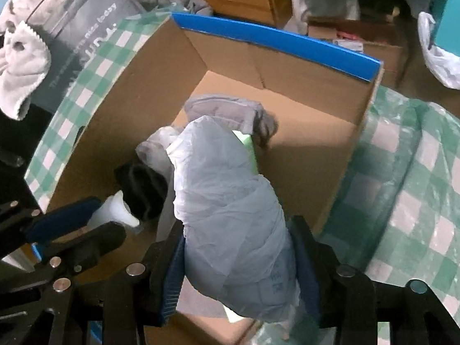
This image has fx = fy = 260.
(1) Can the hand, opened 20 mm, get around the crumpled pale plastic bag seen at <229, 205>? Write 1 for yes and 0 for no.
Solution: 0
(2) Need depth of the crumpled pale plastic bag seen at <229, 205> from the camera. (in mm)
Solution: Maybe 91 mm.
